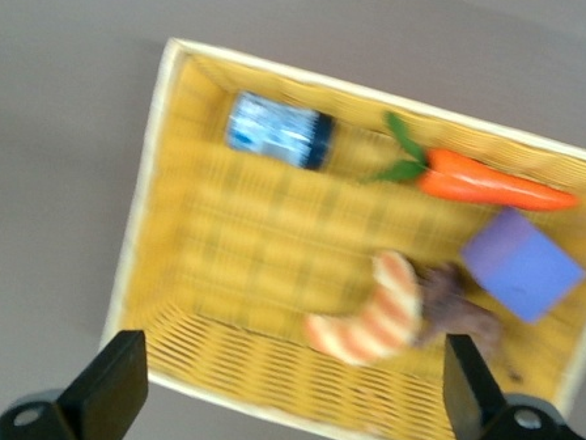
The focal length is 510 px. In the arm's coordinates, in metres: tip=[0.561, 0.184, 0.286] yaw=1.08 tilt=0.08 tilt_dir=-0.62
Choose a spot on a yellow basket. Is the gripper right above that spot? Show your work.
Yellow basket: at (245, 242)
Going straight down, the gripper lands at: (321, 172)
Gap right in the picture: about -0.072 m
Gap up in the picture: about -0.073 m
Picture right, in the arm's axes = (cos(yaw), sin(yaw)) = (cos(1.08), sin(1.08)) = (0.471, 0.882)
Picture up, in the arm's axes = (-sin(yaw), cos(yaw)) = (-0.882, 0.471)
Move = gap right * picture right + gap up * picture up = -0.072 * (0.471, 0.882) + (-0.073) * (-0.882, 0.471) = (0.030, -0.098) m
Target = tip + move = (0.561, 0.184) + (0.030, -0.098) = (0.591, 0.086) m
Distance to move = sqrt(0.030^2 + (-0.098)^2) = 0.102 m
Lined up (within 0.02 m)? 0.102 >= 0.02, so no
